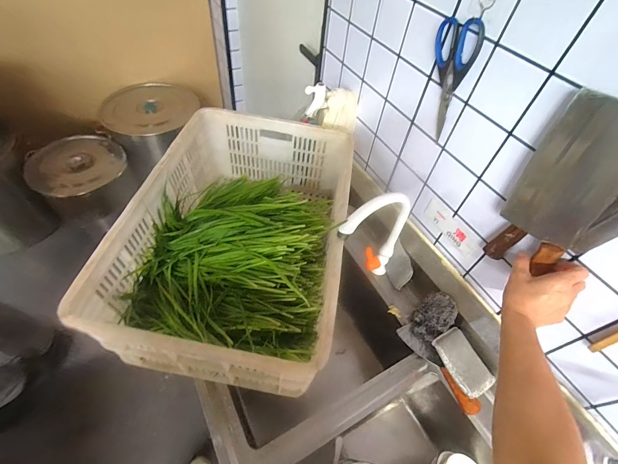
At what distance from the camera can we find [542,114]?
47.7 cm

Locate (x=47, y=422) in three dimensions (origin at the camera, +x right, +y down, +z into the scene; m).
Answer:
(-1.000, 0.731, 1.187)

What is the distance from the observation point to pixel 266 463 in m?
0.564

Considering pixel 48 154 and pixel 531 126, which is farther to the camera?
pixel 48 154

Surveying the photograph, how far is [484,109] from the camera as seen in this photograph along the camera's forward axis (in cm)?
55.5

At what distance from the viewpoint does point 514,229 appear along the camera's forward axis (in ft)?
1.817

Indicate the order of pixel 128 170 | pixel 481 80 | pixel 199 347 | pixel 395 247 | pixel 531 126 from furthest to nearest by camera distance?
pixel 128 170 → pixel 395 247 → pixel 481 80 → pixel 531 126 → pixel 199 347

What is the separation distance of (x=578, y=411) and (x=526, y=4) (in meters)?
0.694

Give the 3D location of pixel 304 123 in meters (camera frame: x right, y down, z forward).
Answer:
(-0.013, -0.291, 0.833)

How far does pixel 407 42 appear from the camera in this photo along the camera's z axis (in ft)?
2.177

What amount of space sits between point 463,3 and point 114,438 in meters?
1.739

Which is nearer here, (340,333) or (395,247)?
(395,247)

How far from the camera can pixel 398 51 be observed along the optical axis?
2.264 ft

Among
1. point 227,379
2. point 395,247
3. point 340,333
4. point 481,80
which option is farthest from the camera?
point 340,333

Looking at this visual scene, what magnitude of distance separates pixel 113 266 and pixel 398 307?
2.119ft

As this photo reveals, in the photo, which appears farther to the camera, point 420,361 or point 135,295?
point 420,361

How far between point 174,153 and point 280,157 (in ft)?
0.996

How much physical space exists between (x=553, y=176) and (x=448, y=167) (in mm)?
214

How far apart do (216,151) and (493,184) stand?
72.1 centimetres

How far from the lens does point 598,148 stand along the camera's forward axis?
0.418m

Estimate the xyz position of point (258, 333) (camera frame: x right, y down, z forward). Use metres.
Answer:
(-0.094, 0.189, 0.575)

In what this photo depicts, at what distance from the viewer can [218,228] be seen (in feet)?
2.255

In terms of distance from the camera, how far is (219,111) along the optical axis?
0.868 m
